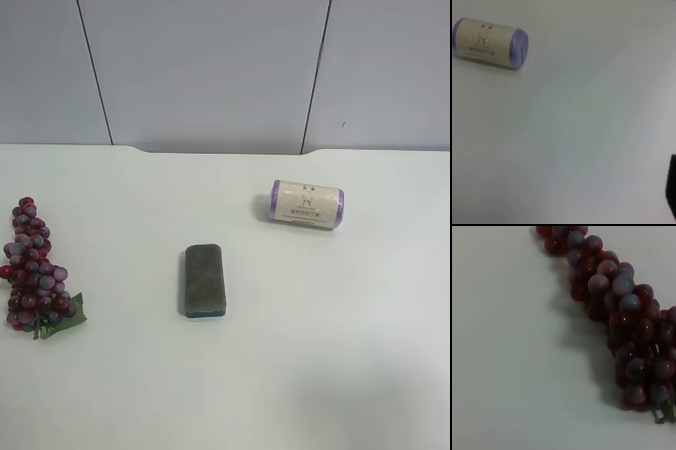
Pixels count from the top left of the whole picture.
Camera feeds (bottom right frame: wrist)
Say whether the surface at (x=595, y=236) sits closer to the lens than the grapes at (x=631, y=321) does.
no
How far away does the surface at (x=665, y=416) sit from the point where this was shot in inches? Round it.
15 inches
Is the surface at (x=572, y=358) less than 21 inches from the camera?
yes
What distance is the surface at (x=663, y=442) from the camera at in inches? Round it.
15 inches
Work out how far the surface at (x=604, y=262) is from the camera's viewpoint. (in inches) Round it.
16 inches
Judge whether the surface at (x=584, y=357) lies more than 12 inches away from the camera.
yes
